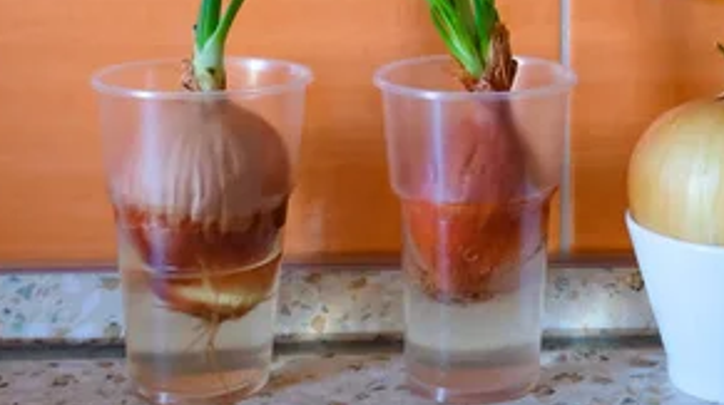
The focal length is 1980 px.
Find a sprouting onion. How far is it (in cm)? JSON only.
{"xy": [207, 160], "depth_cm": 67.6}
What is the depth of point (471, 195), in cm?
68.6
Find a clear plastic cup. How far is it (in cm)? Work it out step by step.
Position in the image: (473, 222)
Opposite edges: (456, 65), (473, 403)
Size in the image = sqrt((473 - 456)**2 + (403 - 65)**2) = 338 px
Physical size ~ 11.9 cm
Depth = focal length * physical size / size in the image = 1980 * 11.9 / 338 = 69.7 cm
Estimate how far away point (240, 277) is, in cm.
68.8
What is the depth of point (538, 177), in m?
0.696
